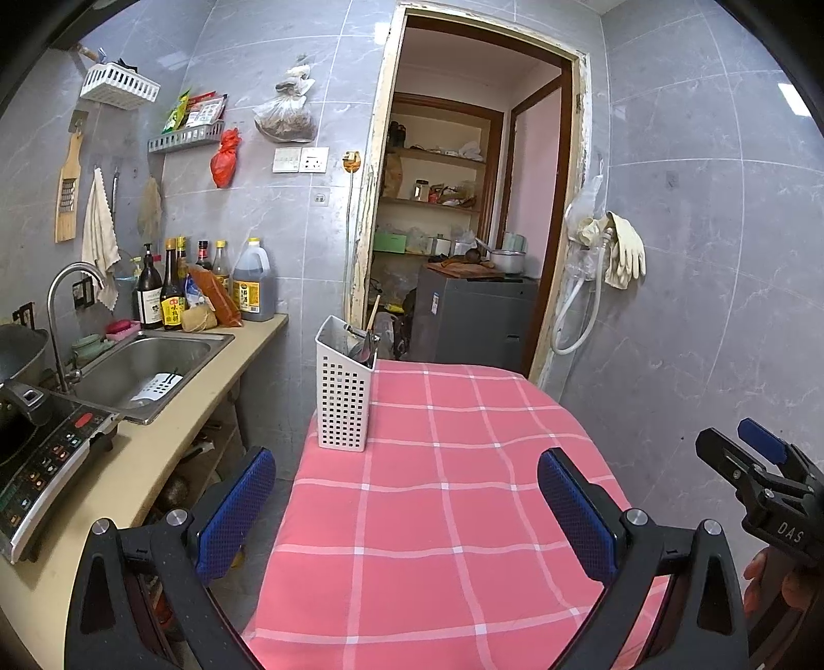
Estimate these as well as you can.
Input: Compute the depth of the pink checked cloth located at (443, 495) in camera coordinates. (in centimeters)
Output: 37.3 cm.
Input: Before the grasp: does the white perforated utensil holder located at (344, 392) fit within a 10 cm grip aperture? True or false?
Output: True.
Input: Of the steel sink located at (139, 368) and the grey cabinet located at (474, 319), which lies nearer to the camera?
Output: The steel sink.
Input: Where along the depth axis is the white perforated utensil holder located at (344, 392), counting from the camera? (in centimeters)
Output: 40.5 cm.
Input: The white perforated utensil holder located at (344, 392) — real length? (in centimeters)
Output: 18.8 cm.
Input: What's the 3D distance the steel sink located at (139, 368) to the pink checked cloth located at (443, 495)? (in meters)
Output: 0.872 m.
